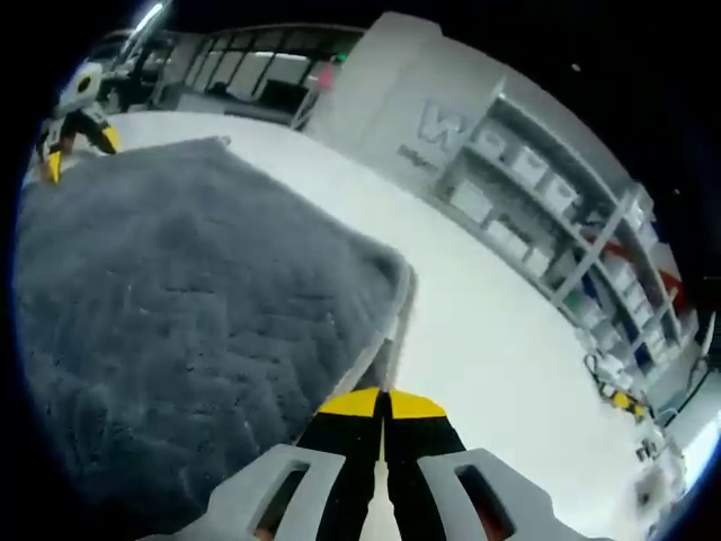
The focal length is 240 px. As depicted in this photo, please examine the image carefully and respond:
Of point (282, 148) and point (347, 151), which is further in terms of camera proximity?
point (347, 151)

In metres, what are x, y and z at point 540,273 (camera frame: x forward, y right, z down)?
(1.950, 1.606, -0.063)

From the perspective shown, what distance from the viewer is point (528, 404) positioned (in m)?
0.180

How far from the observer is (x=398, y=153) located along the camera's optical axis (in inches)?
90.32

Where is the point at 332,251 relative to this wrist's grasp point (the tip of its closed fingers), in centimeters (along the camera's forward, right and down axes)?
(5.3, -4.4, -7.7)

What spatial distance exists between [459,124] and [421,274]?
8.137ft

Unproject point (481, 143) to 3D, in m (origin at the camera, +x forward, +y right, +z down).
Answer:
(1.637, 0.886, -1.146)

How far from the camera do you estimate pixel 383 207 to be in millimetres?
439

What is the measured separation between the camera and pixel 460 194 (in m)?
1.952

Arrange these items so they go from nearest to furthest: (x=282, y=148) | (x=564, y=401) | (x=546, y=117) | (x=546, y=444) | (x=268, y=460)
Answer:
(x=268, y=460) → (x=546, y=444) → (x=564, y=401) → (x=282, y=148) → (x=546, y=117)

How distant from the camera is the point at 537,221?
2081 mm

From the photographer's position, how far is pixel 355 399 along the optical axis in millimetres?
90

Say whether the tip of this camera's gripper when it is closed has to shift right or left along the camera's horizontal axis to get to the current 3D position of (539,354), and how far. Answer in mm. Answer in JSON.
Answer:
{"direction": "right", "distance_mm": 237}

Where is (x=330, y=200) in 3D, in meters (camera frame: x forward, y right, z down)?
(0.327, -0.066, -0.115)

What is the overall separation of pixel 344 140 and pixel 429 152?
93.1 centimetres

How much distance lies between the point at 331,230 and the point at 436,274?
0.164m

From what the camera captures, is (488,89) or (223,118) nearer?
(223,118)

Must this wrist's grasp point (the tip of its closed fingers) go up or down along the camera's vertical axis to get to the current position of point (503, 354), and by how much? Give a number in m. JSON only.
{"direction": "down", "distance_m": 0.028}

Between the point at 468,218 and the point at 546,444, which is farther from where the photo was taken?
the point at 468,218

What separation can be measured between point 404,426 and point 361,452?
0.020 meters

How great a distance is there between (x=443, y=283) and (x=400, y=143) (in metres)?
2.430

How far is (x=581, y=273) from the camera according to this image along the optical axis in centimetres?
153.8

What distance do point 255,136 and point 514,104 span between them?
75.51 inches

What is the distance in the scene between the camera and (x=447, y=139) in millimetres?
2095

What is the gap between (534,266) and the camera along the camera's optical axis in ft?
6.404

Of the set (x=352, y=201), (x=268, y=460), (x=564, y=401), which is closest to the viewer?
(x=268, y=460)

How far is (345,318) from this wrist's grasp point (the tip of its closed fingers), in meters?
0.046
